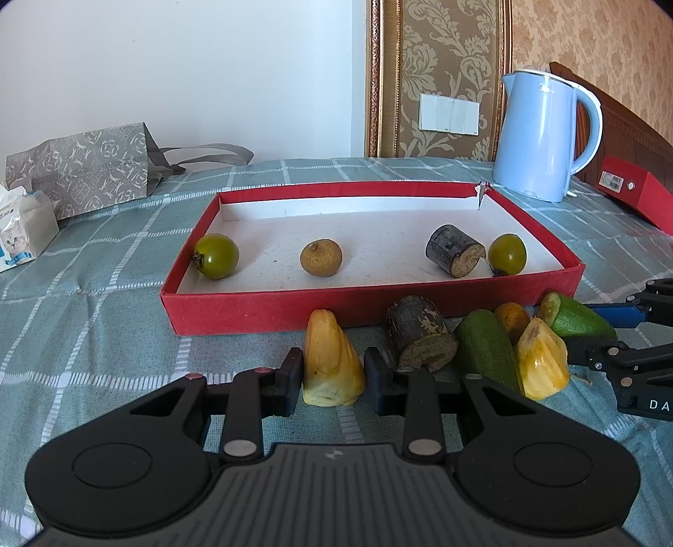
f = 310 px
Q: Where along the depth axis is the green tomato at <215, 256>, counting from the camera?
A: 22.0 cm.
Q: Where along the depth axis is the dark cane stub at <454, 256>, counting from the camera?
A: 22.3 cm.
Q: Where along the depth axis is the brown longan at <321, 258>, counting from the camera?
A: 22.1 cm.
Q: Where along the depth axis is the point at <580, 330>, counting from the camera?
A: 15.7 cm.
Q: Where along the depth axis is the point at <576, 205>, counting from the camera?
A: 45.5 cm.
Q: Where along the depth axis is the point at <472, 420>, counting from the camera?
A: 7.3 cm.
